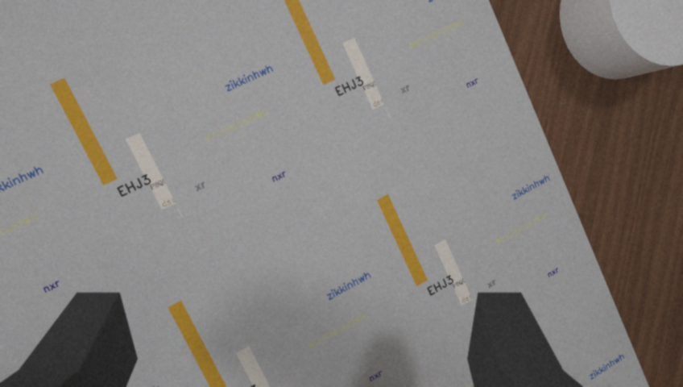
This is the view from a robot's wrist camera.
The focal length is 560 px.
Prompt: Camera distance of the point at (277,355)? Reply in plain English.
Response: Along the camera's viewing axis, the point at (277,355) is 0.155 m out.

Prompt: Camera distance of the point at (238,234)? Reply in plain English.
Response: Along the camera's viewing axis, the point at (238,234) is 0.152 m out.

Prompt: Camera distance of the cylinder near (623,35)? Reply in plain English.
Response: Along the camera's viewing axis, the cylinder near (623,35) is 0.153 m out.

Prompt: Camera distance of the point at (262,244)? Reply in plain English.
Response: Along the camera's viewing axis, the point at (262,244) is 0.153 m out.

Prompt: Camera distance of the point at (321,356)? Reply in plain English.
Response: Along the camera's viewing axis, the point at (321,356) is 0.158 m out.

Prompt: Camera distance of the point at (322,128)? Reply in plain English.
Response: Along the camera's viewing axis, the point at (322,128) is 0.156 m out.

